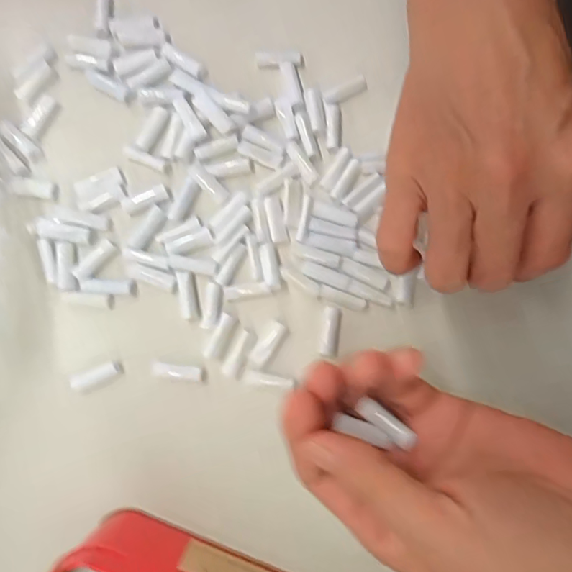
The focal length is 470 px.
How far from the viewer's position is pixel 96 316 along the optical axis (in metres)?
0.261

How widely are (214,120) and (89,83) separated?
7.8cm

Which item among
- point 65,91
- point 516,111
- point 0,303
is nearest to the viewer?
point 516,111

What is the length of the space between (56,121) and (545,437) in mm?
297

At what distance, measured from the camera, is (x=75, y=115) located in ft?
0.913

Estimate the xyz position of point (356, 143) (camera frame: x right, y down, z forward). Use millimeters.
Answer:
(40, -81, 269)

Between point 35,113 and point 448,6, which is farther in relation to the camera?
point 35,113

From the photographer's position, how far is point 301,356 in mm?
257

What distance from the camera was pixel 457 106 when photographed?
0.193m

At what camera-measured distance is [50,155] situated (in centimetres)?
27.4

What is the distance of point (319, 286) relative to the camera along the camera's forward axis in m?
0.257

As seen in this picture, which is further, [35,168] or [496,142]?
[35,168]

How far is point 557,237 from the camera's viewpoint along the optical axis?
199 millimetres

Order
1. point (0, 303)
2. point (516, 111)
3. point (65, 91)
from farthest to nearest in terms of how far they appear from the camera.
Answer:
point (65, 91) → point (0, 303) → point (516, 111)

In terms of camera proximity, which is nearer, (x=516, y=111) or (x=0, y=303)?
(x=516, y=111)

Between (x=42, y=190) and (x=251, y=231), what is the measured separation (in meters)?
0.121

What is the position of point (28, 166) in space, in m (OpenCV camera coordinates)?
(-0.146, -0.068, 0.272)

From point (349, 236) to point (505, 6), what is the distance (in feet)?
0.398

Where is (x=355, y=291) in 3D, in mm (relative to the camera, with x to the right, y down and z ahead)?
(38, 3, 257)

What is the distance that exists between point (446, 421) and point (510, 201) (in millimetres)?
95

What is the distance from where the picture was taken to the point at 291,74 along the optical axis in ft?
0.883

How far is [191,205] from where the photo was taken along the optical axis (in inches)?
10.47
